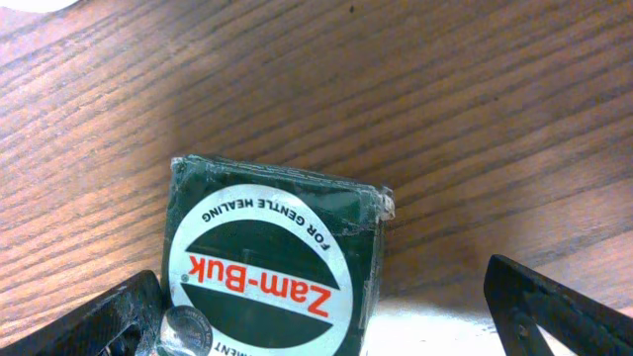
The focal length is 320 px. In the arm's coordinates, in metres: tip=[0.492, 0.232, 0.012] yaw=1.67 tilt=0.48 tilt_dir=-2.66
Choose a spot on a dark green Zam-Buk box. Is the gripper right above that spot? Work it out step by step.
Dark green Zam-Buk box: at (272, 258)
Spot straight below the gripper: (312, 294)
Gap right in the image ≈ -0.010 m
Gap up in the image ≈ 0.013 m
Image right, in the arm's axes = (cos(yaw), sin(yaw)) = (cos(1.67), sin(1.67)) = (-0.099, 0.995)
Image up, in the arm's axes = (-sin(yaw), cos(yaw)) = (-0.995, -0.099)
Move = gap right × image right + gap up × image up = -0.010 × (-0.099, 0.995) + 0.013 × (-0.995, -0.099) = (-0.012, -0.011) m
Goal = tip + move = (0.492, 0.232) + (-0.012, -0.011) = (0.480, 0.221) m
Length of the move = √((-0.012)² + (-0.011)²) = 0.016 m
Lined up (within 0.02 m)? 0.016 < 0.02, so yes
